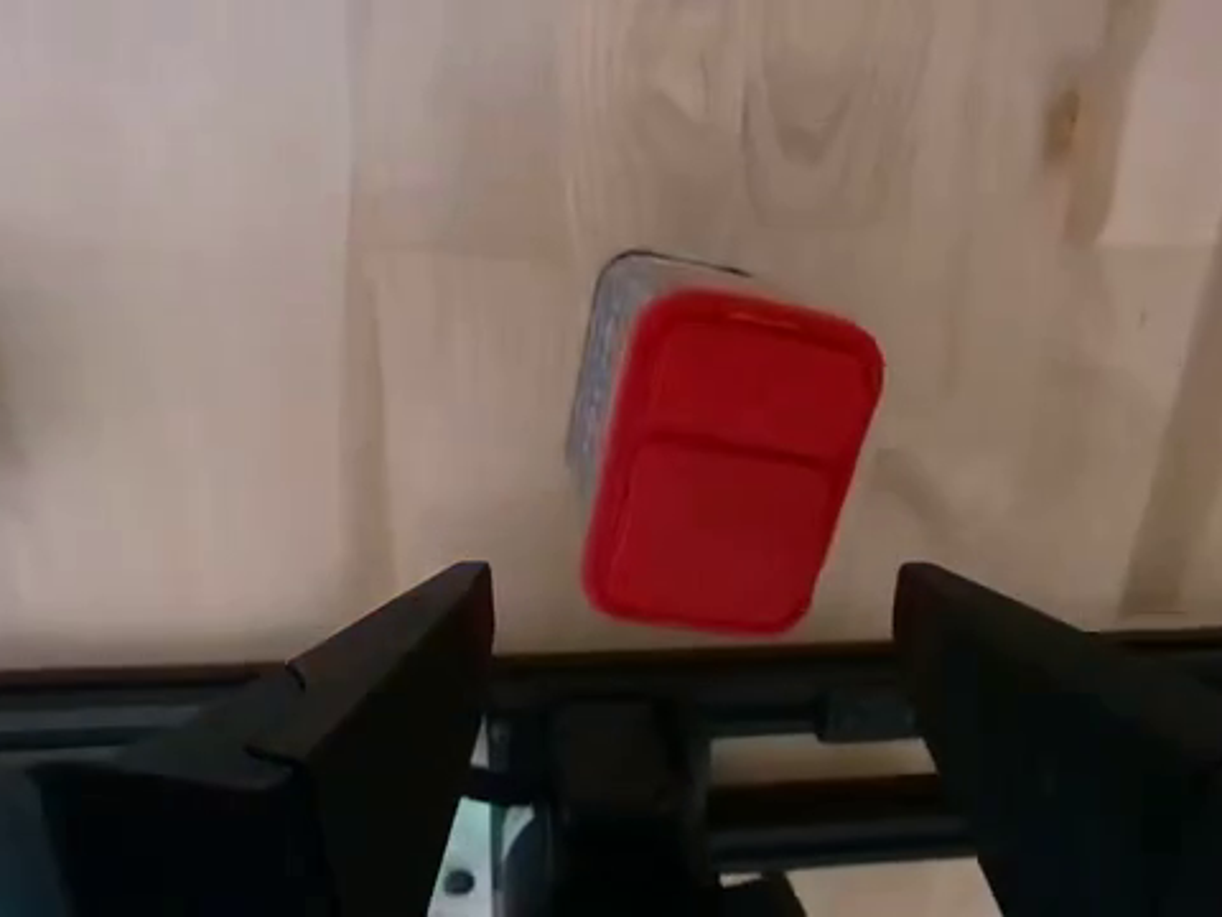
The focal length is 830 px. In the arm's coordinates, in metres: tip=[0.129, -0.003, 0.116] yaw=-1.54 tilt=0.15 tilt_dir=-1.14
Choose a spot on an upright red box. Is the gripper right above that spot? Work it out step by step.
Upright red box: at (719, 457)
Going straight down, the gripper lands at: (645, 512)
Offset right in the picture ≈ 0.013 m
Offset up in the picture ≈ 0.010 m
Picture right, in the arm's axes = (cos(yaw), sin(yaw)) = (cos(-1.54), sin(-1.54)) = (0.031, -1.000)
Picture up, in the arm's axes = (-sin(yaw), cos(yaw)) = (1.000, 0.031)
Move = offset right * picture right + offset up * picture up = 0.013 * (0.031, -1.000) + 0.010 * (1.000, 0.031) = (0.010, -0.013) m
New position = tip + move = (0.129, -0.003) + (0.010, -0.013) = (0.139, -0.016) m
Distance to move = sqrt(0.010^2 + (-0.013)^2) = 0.016 m
Lined up (within 0.02 m)? 0.016 < 0.02, so yes
